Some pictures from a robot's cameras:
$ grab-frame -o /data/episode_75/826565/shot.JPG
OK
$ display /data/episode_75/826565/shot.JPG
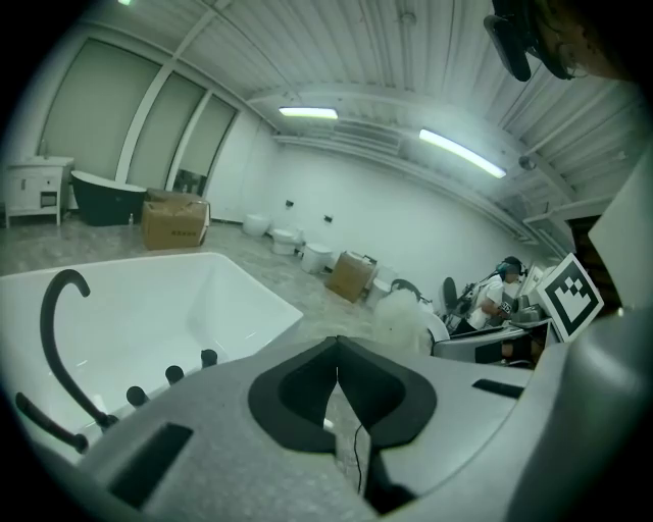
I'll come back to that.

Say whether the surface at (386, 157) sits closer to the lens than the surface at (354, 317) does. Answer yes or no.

no

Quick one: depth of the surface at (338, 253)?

Around 336 centimeters.

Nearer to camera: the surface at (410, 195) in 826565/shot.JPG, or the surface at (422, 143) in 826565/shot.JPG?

The surface at (422, 143) in 826565/shot.JPG, I think.

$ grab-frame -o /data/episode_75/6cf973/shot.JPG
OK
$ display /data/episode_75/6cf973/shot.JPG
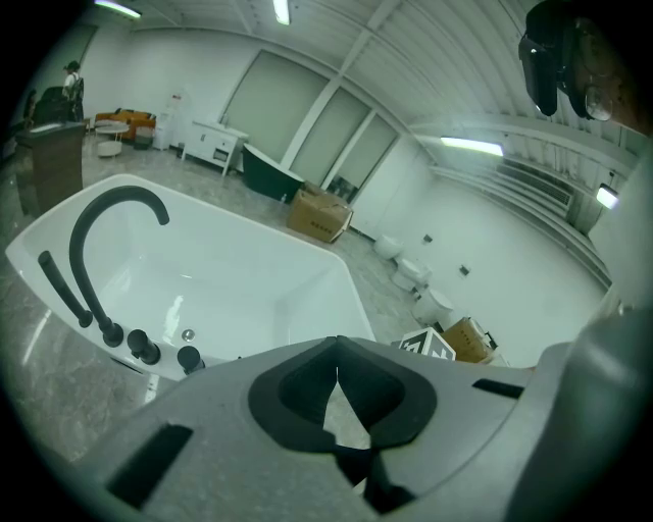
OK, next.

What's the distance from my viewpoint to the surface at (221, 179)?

It's about 213 centimeters away.

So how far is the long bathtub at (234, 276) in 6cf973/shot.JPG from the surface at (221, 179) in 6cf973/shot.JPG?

~238 centimeters

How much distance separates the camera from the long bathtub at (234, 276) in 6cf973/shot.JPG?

Looks like 81 centimeters.

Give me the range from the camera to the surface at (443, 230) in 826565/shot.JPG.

Estimated at 263 centimeters.

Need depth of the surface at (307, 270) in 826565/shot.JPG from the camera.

The camera is 282 centimeters from the surface at (307, 270) in 826565/shot.JPG.

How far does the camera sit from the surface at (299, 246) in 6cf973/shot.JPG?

85 centimeters, roughly.

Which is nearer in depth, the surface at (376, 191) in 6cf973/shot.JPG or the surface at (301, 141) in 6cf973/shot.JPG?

I'd say the surface at (301, 141) in 6cf973/shot.JPG.

